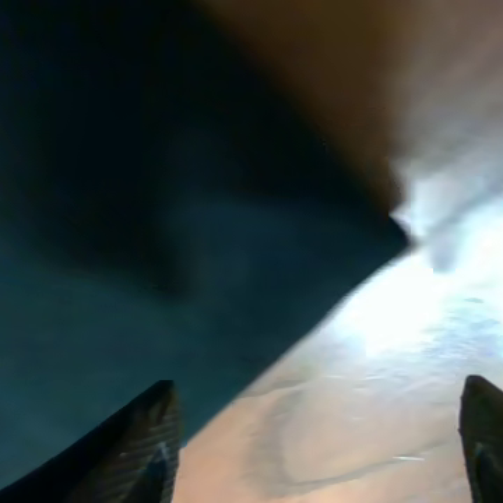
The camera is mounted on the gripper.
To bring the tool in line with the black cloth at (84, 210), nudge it left.
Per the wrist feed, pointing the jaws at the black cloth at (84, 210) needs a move up.
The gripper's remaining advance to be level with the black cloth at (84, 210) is 2.6 cm.
